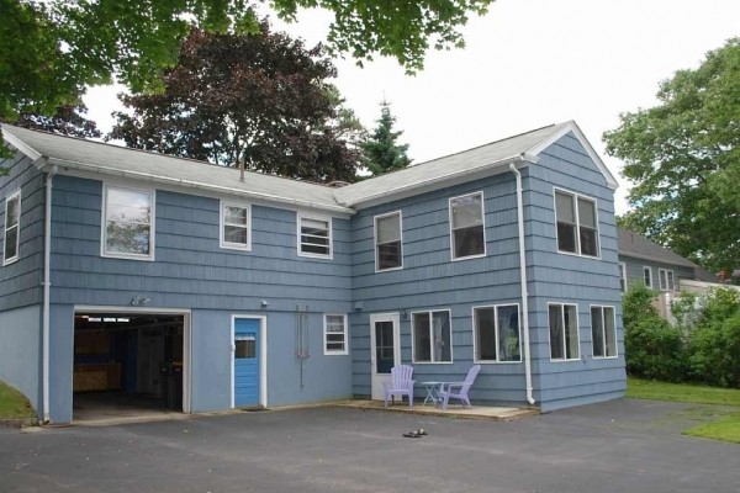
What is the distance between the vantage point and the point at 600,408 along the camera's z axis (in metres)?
13.8

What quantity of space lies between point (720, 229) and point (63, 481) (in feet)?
107

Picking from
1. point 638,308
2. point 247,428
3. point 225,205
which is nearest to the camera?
point 247,428

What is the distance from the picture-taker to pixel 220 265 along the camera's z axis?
49.0 ft

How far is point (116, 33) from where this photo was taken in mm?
10680

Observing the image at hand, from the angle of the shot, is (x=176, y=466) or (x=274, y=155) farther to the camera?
(x=274, y=155)

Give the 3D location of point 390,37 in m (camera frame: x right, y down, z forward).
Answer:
(0.30, -3.06, 9.79)

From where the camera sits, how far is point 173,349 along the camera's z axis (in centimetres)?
1788

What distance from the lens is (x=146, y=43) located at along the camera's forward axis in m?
10.6

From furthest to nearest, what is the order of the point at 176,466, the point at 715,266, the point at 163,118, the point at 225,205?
the point at 715,266 → the point at 163,118 → the point at 225,205 → the point at 176,466

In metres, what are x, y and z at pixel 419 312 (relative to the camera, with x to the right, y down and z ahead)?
(1.17, 1.54, 15.66)

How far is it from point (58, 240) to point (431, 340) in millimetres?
8069

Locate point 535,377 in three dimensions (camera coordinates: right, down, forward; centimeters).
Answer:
(329, 261, 1328)

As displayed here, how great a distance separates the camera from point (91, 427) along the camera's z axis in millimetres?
12078

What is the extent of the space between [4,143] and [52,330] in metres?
3.78

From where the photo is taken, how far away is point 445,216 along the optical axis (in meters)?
15.4

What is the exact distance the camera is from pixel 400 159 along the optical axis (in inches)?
1254

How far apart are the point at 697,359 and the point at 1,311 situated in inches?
653

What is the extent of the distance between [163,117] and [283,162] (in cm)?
547

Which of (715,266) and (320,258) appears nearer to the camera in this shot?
(320,258)

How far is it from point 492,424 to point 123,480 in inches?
264

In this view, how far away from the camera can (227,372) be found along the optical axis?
14.8 m

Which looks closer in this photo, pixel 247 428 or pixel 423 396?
pixel 247 428
